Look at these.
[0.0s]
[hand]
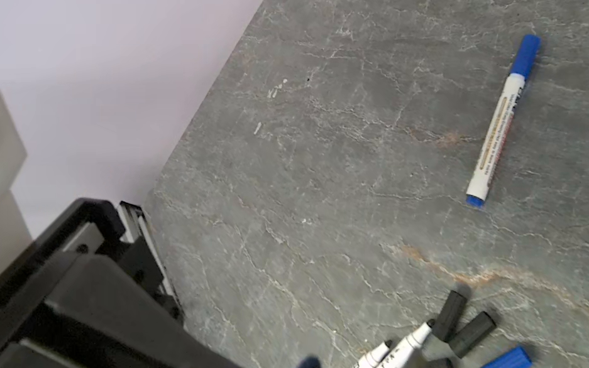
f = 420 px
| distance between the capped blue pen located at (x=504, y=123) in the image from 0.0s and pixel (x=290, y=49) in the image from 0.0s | 318 mm |
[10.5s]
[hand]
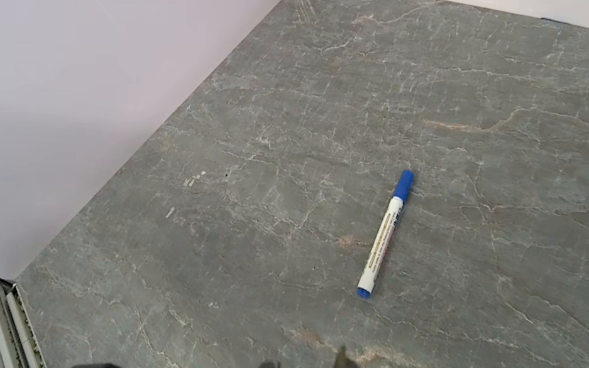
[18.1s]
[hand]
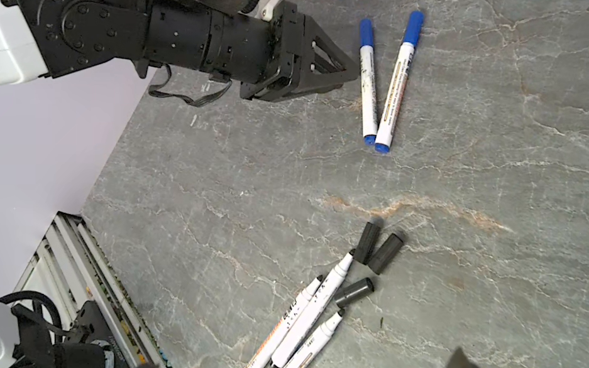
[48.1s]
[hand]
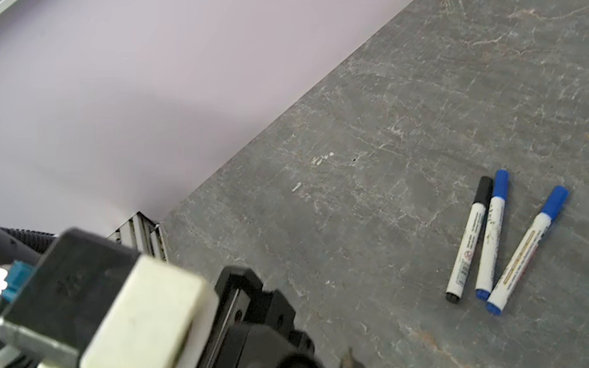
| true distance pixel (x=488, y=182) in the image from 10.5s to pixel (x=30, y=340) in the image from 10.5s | 613 mm |
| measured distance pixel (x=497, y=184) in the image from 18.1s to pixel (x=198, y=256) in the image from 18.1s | 338 mm |
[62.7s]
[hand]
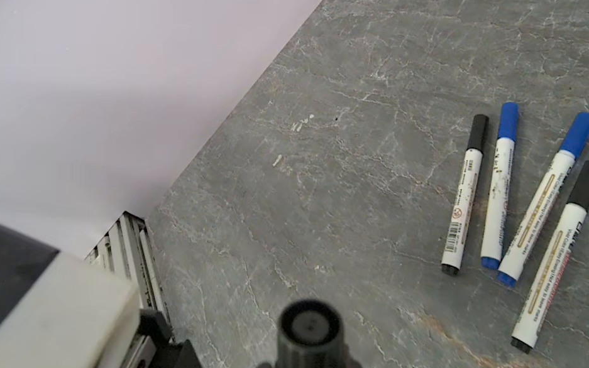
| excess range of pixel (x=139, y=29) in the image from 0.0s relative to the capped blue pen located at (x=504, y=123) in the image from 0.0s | 284 mm |
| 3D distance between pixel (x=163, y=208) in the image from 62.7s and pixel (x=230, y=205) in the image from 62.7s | 159 mm |
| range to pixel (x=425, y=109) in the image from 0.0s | 393 mm |
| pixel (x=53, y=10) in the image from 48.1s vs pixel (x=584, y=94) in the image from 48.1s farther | pixel (x=53, y=10) in the image from 48.1s |
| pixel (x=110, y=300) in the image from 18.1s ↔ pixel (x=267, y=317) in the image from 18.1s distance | 281 mm |
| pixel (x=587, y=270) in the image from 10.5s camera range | 363 mm |
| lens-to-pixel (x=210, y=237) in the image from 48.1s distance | 661 mm |
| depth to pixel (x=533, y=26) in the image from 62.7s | 389 mm |
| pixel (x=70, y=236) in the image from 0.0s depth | 161 mm |
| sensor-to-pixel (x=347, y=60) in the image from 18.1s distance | 415 mm |
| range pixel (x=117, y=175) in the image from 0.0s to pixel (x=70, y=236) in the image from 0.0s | 583 mm |
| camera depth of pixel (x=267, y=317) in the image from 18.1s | 433 mm |
